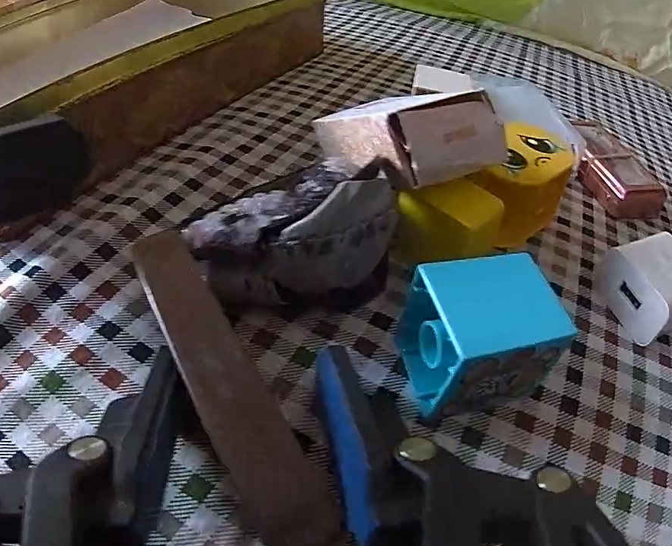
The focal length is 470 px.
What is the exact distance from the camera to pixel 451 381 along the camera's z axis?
11.0 centimetres

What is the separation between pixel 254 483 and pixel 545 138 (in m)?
0.18

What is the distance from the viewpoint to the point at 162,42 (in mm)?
181

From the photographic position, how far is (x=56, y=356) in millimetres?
121

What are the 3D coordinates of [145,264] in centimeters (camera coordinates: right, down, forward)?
(-5.0, -0.2, 11.7)

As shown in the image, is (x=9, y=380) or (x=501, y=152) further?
(x=501, y=152)

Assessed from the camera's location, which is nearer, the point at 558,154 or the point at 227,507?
the point at 227,507

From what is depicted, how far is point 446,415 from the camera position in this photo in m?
0.12

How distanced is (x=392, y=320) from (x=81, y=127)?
5.60 inches

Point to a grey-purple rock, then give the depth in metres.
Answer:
(288, 233), 0.126 metres

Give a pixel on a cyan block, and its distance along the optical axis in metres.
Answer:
(486, 317), 0.113 metres

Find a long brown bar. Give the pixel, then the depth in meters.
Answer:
(242,385), 0.099 meters

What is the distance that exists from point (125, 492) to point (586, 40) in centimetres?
52.3

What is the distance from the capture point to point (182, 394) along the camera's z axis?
10.1cm

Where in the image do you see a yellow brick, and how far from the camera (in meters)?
(448,214), 0.147 meters

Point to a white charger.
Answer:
[654,286]

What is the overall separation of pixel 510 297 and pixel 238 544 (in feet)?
0.30

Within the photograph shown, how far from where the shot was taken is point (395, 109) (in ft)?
0.45

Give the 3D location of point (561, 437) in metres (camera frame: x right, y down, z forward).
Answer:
(0.070, 0.049, 0.123)

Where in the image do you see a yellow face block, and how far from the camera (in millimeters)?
[532,172], 166 millimeters

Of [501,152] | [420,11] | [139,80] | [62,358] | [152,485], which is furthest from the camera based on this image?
[420,11]

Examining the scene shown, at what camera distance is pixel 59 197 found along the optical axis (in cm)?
7.9

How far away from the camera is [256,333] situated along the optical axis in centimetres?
13.9
